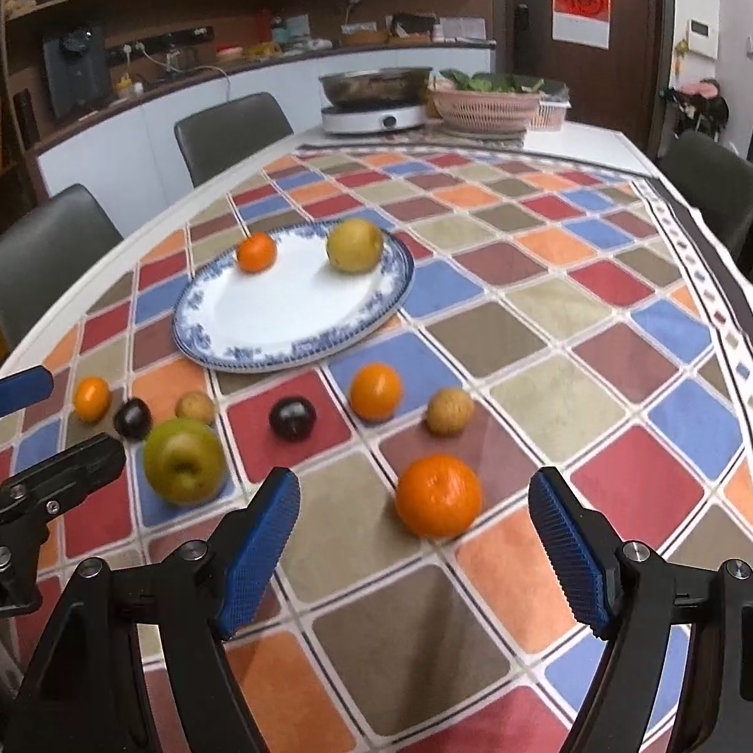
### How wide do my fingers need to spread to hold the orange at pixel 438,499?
0.038 m.

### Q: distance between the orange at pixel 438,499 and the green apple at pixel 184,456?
0.125 m.

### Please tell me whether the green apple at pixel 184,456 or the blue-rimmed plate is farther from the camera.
The blue-rimmed plate.

